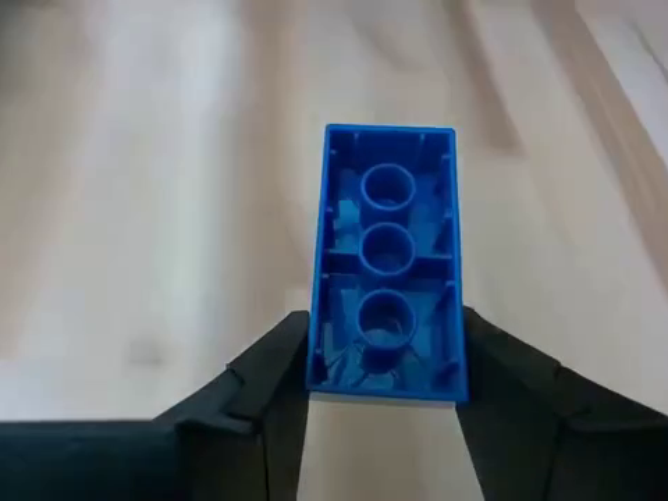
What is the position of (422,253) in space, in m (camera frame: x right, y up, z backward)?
(0.020, -0.001, -0.101)

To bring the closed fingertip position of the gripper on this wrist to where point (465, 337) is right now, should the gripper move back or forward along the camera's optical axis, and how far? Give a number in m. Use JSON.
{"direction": "back", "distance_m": 0.019}

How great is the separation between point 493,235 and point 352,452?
126 millimetres

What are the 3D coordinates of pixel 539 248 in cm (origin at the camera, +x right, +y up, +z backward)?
(10.3, 0.1, -22.7)

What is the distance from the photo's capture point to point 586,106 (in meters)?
0.29

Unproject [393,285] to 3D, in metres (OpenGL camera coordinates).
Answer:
(0.012, -0.008, -0.095)

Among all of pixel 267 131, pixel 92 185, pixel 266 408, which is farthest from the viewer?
pixel 267 131

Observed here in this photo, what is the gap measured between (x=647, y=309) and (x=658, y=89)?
0.614 feet

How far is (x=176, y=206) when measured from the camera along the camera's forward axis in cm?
21.1

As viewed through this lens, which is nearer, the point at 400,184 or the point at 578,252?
the point at 400,184

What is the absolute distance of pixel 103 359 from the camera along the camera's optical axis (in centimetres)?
17.1

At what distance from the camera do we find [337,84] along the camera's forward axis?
27.1 cm

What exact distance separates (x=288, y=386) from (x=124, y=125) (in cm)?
20.7

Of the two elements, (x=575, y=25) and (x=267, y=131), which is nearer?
(x=267, y=131)

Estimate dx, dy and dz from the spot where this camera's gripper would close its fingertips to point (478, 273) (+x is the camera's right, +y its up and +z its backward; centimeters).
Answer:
(5.8, 0.9, -10.4)

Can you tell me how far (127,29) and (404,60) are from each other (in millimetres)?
172

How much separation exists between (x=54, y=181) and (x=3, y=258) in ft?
0.14

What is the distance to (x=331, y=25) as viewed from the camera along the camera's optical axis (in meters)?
0.30

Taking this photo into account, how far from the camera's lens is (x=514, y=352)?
0.08 metres

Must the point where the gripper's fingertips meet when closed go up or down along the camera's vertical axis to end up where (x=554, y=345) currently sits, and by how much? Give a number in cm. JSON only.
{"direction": "down", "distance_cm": 2.2}

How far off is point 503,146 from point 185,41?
7.89 inches

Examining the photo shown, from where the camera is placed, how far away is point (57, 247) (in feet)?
0.63

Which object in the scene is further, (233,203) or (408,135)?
(233,203)

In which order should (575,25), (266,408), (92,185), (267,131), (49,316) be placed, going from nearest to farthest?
(266,408)
(49,316)
(92,185)
(267,131)
(575,25)

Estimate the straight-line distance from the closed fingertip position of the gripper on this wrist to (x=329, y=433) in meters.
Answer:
0.08

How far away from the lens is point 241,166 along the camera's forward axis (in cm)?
22.9

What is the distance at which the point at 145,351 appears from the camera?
17.5 cm
